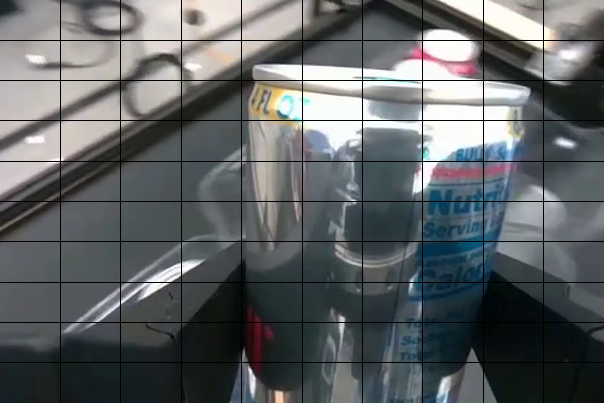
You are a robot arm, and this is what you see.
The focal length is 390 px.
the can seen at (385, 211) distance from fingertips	5 cm
